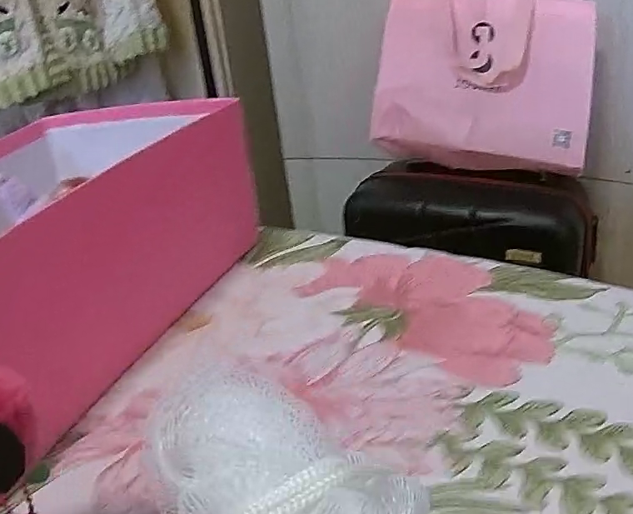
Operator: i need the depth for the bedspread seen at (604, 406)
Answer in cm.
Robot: 26.4 centimeters
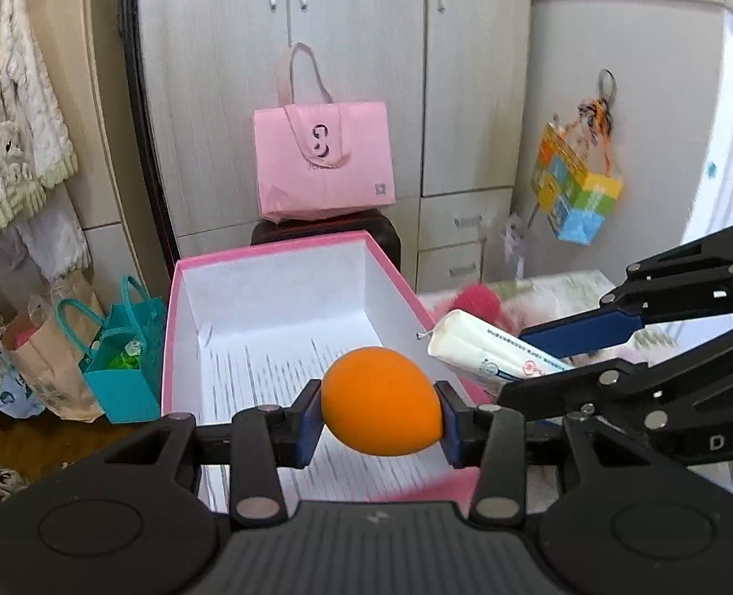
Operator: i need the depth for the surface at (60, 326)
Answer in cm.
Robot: 81.4 centimeters
